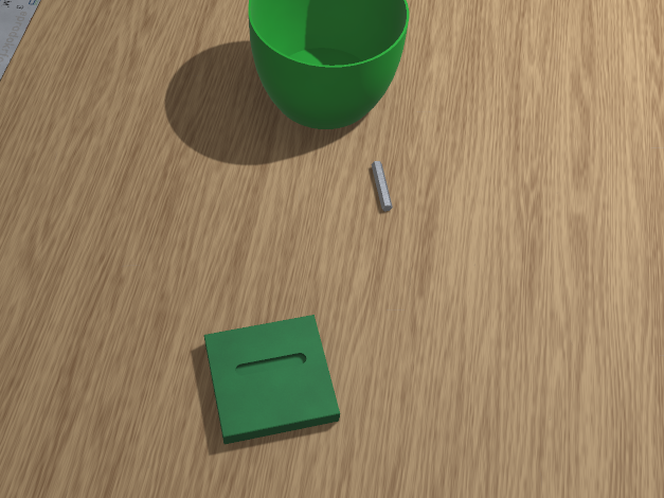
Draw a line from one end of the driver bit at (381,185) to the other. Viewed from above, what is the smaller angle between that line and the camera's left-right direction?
81°
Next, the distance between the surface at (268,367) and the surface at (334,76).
21 cm
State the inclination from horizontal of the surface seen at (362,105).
76°
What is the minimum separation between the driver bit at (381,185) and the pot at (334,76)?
4 cm
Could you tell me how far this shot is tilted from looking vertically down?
34°
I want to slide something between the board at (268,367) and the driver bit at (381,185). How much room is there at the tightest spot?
11 cm
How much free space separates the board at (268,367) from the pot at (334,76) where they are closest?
16 cm
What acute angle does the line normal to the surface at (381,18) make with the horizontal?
7°
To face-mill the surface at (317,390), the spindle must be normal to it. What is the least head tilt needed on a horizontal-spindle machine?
90°
